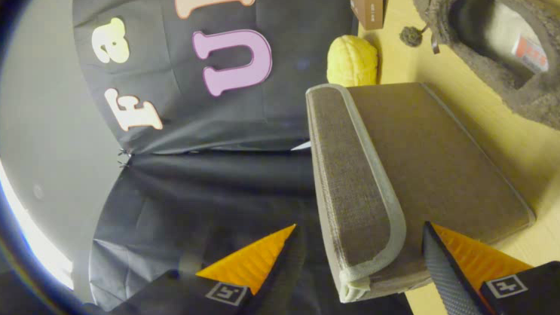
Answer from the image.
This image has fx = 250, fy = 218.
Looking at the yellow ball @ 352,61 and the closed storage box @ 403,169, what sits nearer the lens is the closed storage box.
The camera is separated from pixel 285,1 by 715 millimetres.
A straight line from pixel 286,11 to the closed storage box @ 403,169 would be 833 millimetres long.
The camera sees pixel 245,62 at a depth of 942 millimetres.
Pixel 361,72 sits 486 millimetres from the camera.
